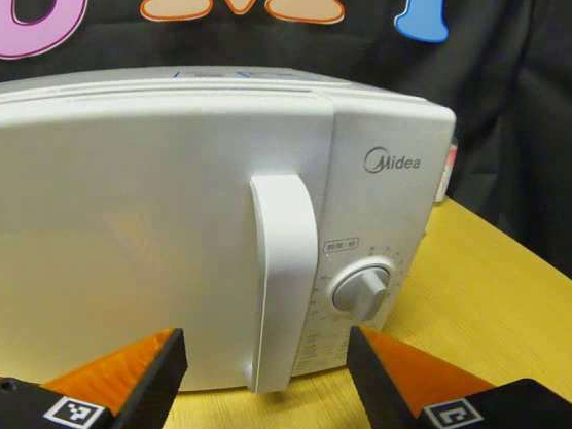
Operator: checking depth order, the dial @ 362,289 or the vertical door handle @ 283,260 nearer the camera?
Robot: The vertical door handle
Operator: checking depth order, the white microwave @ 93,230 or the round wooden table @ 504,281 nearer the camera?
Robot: The white microwave
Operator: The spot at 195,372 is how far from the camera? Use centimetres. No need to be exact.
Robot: 20 centimetres
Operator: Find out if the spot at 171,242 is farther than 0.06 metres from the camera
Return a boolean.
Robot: True
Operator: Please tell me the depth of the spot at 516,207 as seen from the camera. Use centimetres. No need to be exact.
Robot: 76 centimetres
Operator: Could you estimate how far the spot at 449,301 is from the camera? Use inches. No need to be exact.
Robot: 13 inches
